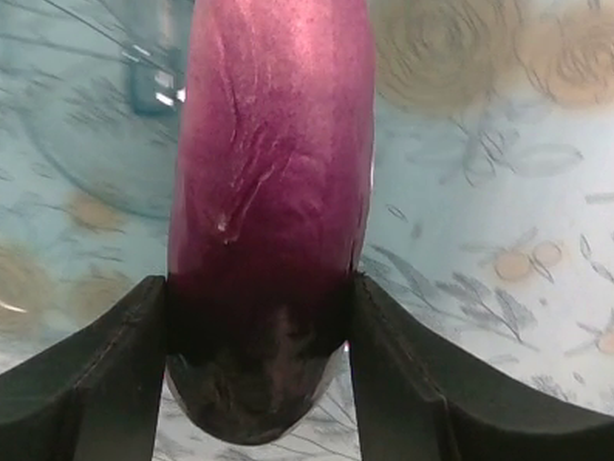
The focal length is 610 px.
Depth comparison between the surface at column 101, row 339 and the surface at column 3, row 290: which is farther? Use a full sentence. Depth comparison of the surface at column 101, row 339 and the surface at column 3, row 290: the farther is the surface at column 3, row 290.
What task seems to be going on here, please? Picking up or moving an eggplant
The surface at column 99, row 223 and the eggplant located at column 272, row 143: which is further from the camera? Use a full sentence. Of the pair the surface at column 99, row 223 and the eggplant located at column 272, row 143, the one farther out is the surface at column 99, row 223.
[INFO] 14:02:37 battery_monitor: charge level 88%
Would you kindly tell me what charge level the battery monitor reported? The battery monitor reported a charge level of 88%.
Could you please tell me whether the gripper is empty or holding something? The gripper is holding an object between its fingers.
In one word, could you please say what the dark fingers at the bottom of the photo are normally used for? Gripping
